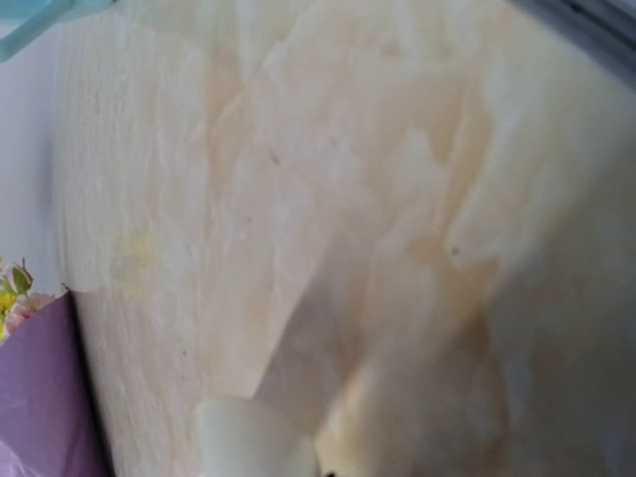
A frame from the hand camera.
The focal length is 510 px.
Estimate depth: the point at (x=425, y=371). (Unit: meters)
0.084 meters

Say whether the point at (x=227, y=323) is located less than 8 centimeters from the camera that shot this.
Nope

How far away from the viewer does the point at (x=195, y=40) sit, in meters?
0.157 meters

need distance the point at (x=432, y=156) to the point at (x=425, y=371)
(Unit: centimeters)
3.6 centimeters

